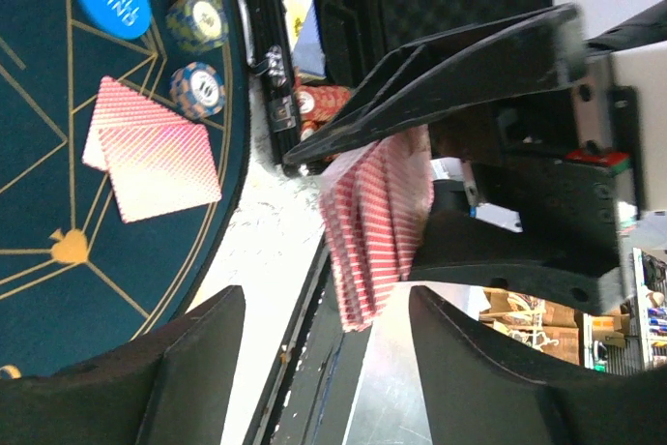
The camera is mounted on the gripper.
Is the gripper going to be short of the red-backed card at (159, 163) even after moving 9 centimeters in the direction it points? yep
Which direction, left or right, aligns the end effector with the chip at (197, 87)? left
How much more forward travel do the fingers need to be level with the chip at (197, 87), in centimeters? roughly 21.2 centimeters
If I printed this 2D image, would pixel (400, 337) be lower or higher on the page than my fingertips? lower
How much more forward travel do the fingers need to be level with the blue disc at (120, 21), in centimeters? roughly 21.2 centimeters
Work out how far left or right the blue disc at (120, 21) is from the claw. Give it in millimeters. 145 millimeters to the left
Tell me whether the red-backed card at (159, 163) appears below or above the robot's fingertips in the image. above
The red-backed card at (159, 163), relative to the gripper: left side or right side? left
